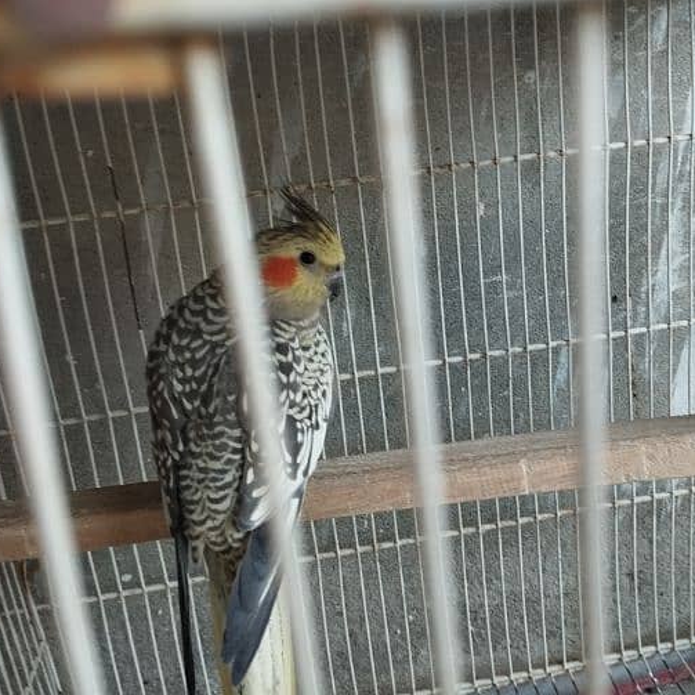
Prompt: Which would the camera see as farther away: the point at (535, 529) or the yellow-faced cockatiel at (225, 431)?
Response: the point at (535, 529)

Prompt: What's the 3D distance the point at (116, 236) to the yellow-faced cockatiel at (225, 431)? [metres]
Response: 0.147 m

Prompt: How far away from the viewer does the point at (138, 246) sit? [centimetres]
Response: 59.6 cm

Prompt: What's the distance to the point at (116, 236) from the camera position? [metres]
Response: 0.592 m

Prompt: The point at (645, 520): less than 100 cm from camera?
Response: yes

